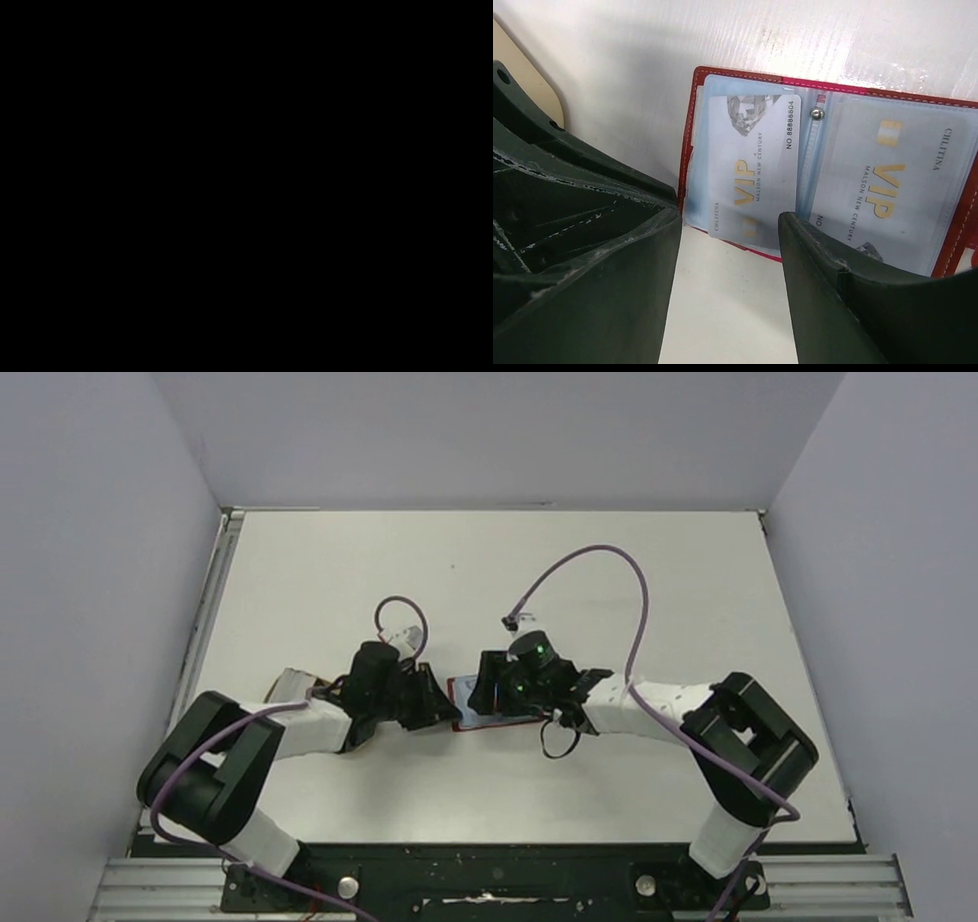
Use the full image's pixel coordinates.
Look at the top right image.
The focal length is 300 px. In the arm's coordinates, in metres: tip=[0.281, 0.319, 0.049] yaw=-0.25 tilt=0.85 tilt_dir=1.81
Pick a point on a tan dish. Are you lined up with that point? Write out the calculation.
Tan dish: at (527, 72)
Going straight down, the gripper lands at: (752, 208)
Error right in the picture: about -0.199 m
Error up in the picture: about 0.095 m
Picture right, in the arm's axes = (cos(yaw), sin(yaw)) = (cos(-0.25), sin(-0.25)) = (0.969, -0.247)
Picture up, in the arm's axes = (-sin(yaw), cos(yaw)) = (0.247, 0.969)
Move = error right * picture right + error up * picture up = -0.199 * (0.969, -0.247) + 0.095 * (0.247, 0.969) = (-0.169, 0.141) m
New position = tip + move = (0.281, 0.319) + (-0.169, 0.141) = (0.112, 0.460) m
Length of the move = sqrt((-0.169)^2 + 0.141^2) = 0.220 m
Lined up (within 0.02 m)? 0.220 >= 0.02, so no
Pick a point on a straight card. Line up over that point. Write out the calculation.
Straight card: at (891, 183)
Going straight down, the gripper lands at: (752, 208)
Error right in the picture: about 0.070 m
Error up in the picture: about 0.019 m
Picture right, in the arm's axes = (cos(yaw), sin(yaw)) = (cos(-0.25), sin(-0.25)) = (0.969, -0.247)
Picture up, in the arm's axes = (-sin(yaw), cos(yaw)) = (0.247, 0.969)
Move = error right * picture right + error up * picture up = 0.070 * (0.969, -0.247) + 0.019 * (0.247, 0.969) = (0.073, 0.001) m
New position = tip + move = (0.281, 0.319) + (0.073, 0.001) = (0.354, 0.320) m
Length of the move = sqrt(0.073^2 + 0.001^2) = 0.073 m
Lined up already (within 0.02 m)? 0.073 >= 0.02, so no
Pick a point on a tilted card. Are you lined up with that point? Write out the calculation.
Tilted card: at (750, 168)
Going straight down, the gripper lands at: (752, 208)
Error right in the picture: about -0.001 m
Error up in the picture: about 0.024 m
Picture right, in the arm's axes = (cos(yaw), sin(yaw)) = (cos(-0.25), sin(-0.25)) = (0.969, -0.247)
Picture up, in the arm's axes = (-sin(yaw), cos(yaw)) = (0.247, 0.969)
Move = error right * picture right + error up * picture up = -0.001 * (0.969, -0.247) + 0.024 * (0.247, 0.969) = (0.005, 0.024) m
New position = tip + move = (0.281, 0.319) + (0.005, 0.024) = (0.286, 0.343) m
Length of the move = sqrt(0.005^2 + 0.024^2) = 0.025 m
Lined up (within 0.02 m)? 0.025 >= 0.02, so no
